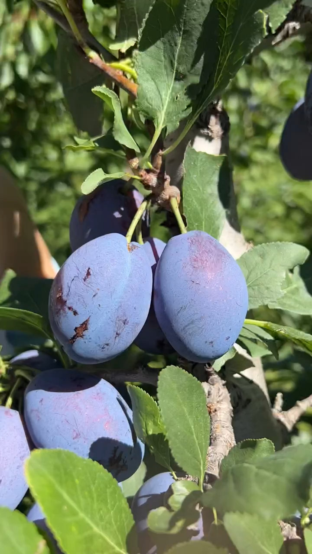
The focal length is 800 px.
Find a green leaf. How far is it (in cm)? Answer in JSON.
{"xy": [185, 419], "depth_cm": 27.2}
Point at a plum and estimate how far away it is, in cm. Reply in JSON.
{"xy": [199, 296], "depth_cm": 30.2}
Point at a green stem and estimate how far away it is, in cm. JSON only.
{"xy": [136, 220], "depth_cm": 32.7}
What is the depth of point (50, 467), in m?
0.24
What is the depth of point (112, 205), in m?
0.35
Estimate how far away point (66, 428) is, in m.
0.31
